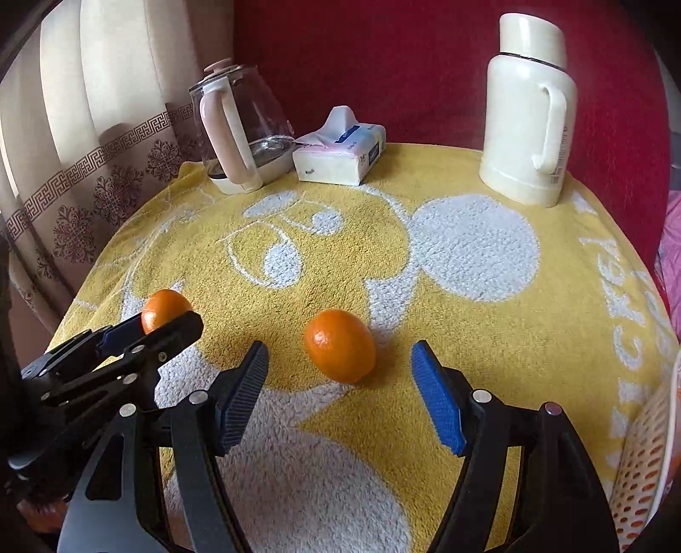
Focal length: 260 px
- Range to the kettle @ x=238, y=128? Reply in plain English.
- Estimated at 0.269 m.
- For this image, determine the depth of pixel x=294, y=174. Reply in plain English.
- Maybe 0.364 m.
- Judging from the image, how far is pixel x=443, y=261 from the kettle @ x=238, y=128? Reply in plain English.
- I get 0.279 m.
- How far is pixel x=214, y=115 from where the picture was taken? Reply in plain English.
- 0.225 m from the camera.
